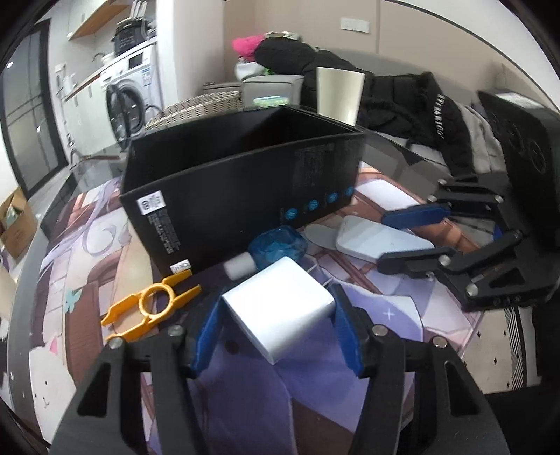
Which one is farther, camera-wise: the point at (x=276, y=316) or the yellow clip at (x=151, y=308)?
The yellow clip
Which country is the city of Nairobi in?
Kenya
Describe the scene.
Black robot grippers are working over a table with a colorful patterned surface, with pale objects held in their fingers. An open black box and a few small items, including a yellow plastic piece, are on the table. Household furnishings and appliances fill the room behind.
closer to camera: the wicker basket at (x=196, y=108) or the blue bottle at (x=276, y=245)?
The blue bottle
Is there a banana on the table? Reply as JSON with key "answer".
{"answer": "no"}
Can you estimate how far point (x=243, y=344) is from point (x=246, y=175)? (in cm)
9.4 cm
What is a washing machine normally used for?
It is used for cleaning clothes and other laundry.
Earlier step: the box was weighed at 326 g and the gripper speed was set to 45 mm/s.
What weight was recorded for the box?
The box was recorded at 326 g.
